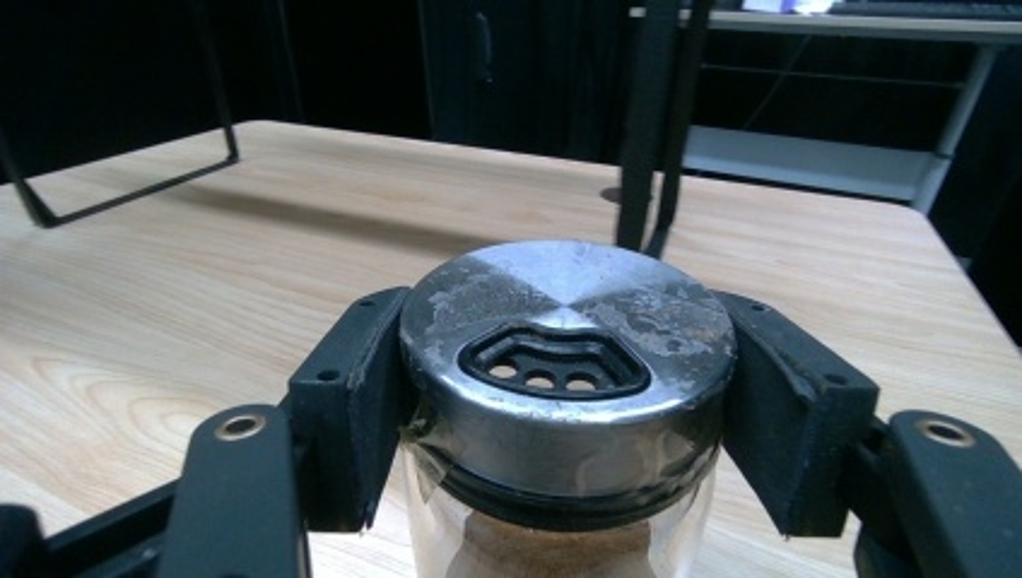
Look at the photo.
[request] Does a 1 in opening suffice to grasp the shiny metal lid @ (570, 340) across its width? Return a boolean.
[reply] false
